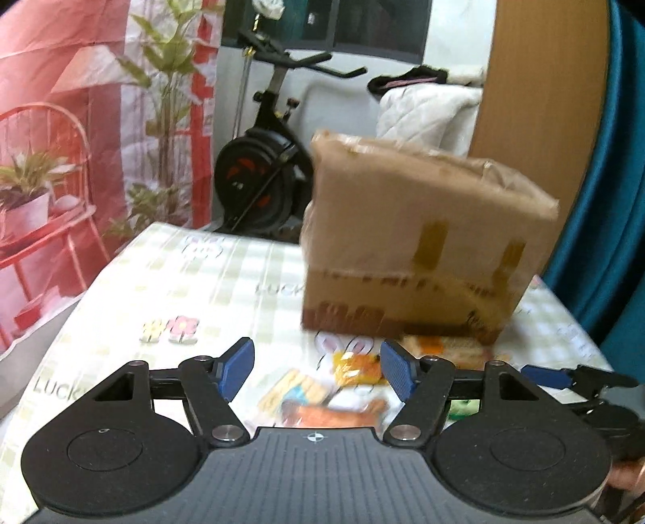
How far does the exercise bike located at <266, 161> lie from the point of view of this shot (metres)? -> roughly 1.240 m
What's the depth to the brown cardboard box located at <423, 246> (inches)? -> roughly 12.0 in
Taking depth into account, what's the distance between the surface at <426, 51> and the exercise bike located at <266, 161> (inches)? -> roughly 34.6 in
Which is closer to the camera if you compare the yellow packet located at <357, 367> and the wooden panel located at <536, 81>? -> the yellow packet
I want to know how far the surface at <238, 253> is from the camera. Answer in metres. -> roughly 0.512 m
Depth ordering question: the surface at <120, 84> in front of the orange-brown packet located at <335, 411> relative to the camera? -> no
